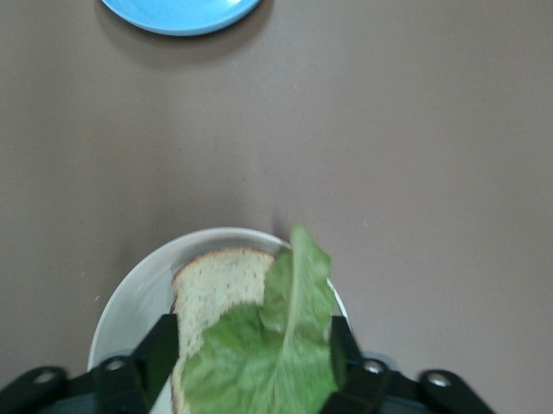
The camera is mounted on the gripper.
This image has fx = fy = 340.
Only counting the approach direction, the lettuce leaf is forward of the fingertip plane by 3.9 cm.
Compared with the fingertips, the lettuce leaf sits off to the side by 0.1 cm to the right.
